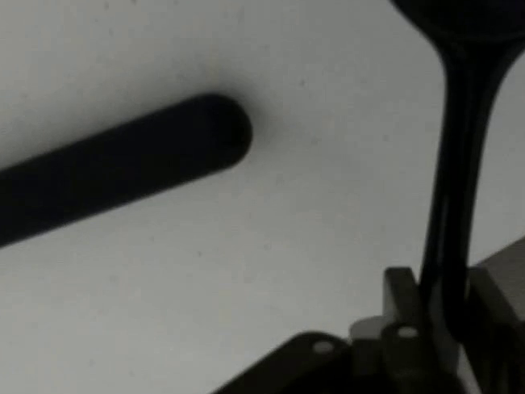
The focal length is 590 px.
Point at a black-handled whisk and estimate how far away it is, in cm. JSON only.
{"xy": [60, 181], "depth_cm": 17.1}
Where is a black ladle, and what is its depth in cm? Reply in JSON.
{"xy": [463, 85], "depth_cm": 12.9}
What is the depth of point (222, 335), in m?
0.26
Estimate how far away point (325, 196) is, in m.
0.22
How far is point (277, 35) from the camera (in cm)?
17.4
